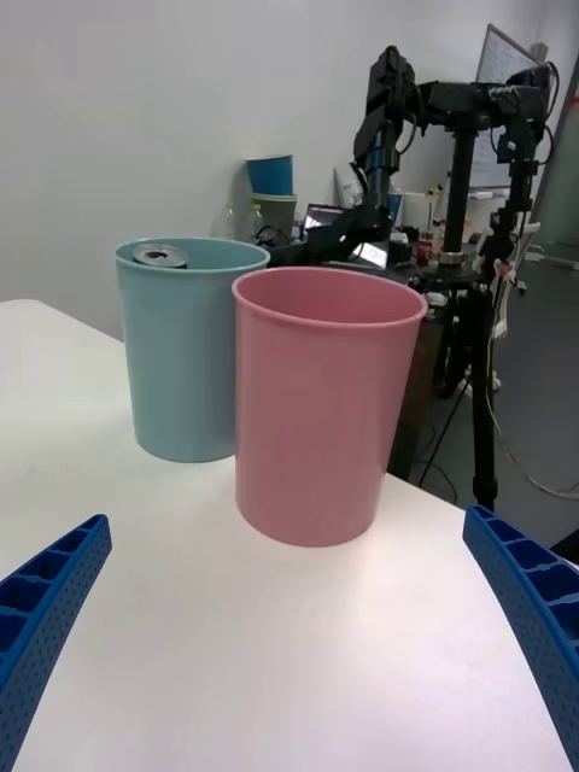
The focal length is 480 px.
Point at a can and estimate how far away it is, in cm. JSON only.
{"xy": [159, 256], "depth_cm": 46.5}
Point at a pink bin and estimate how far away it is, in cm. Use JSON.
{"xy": [322, 379], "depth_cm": 35.2}
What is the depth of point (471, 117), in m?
0.706
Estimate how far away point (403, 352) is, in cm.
36.8
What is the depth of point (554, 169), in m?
5.789
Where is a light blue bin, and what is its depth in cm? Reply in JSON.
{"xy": [180, 341], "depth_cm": 46.5}
